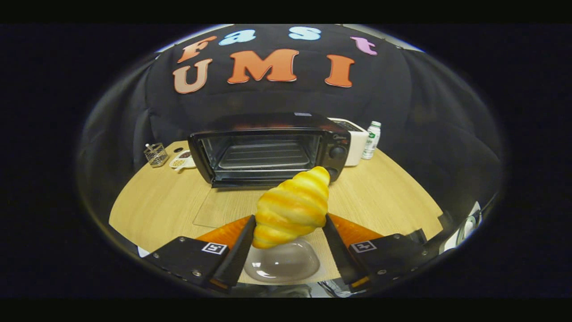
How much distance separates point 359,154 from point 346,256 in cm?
47.5

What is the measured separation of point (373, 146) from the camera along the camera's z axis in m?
0.533

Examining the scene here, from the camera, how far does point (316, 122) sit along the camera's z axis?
0.357m

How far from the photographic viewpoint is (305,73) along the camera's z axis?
25.20 inches

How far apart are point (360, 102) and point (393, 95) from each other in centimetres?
27.7

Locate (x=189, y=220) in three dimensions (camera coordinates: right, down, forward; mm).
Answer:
(-255, 157, 284)

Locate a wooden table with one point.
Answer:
(152, 205)

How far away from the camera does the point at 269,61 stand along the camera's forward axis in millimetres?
586

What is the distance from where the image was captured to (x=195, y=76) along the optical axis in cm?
58.2

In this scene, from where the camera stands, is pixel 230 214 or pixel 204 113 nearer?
pixel 230 214

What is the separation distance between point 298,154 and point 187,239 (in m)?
0.400

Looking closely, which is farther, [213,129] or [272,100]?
[272,100]

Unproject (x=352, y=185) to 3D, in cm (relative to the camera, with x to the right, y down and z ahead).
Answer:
(20.1, 6.9, 43.5)

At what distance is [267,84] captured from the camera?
0.684m

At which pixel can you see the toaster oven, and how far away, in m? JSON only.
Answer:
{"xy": [268, 150], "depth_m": 0.461}

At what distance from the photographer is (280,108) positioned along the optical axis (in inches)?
31.08

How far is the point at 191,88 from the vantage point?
0.635 m

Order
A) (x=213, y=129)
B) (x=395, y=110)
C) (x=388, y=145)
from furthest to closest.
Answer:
(x=388, y=145) > (x=395, y=110) > (x=213, y=129)

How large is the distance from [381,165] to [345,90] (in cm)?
53.1
